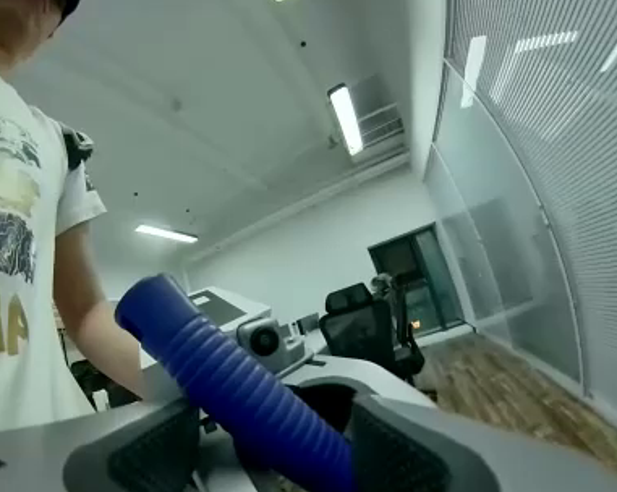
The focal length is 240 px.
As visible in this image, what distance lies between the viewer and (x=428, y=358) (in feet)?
10.017

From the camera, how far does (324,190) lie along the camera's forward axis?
4313mm

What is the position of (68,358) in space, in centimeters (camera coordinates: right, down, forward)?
(-386.1, 176.0, 255.9)

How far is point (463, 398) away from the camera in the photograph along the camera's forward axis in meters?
1.714

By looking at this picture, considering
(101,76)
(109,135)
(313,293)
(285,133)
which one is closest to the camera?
(101,76)

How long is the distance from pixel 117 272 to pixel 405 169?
18.161 ft

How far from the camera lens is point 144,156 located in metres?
2.755

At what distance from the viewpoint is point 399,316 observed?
201.1 cm

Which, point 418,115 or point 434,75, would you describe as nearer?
point 434,75

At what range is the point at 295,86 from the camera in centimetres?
284.9

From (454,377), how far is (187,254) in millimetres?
5377

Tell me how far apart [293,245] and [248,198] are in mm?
1268

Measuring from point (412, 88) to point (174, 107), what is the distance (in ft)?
8.672

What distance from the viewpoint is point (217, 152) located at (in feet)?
10.644

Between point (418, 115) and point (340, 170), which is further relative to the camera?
point (340, 170)

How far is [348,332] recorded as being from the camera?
1.737 m

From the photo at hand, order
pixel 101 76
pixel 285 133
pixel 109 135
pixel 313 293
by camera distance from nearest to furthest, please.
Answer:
pixel 101 76 → pixel 109 135 → pixel 285 133 → pixel 313 293

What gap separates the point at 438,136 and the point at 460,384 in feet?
8.341

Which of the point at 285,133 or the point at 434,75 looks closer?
the point at 434,75

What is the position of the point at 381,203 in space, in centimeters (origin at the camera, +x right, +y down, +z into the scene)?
(127.7, -75.7, 428.2)

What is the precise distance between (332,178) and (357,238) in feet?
3.723

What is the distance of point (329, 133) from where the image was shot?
3820mm

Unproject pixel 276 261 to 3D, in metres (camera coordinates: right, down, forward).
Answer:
(-0.620, 0.293, 4.664)
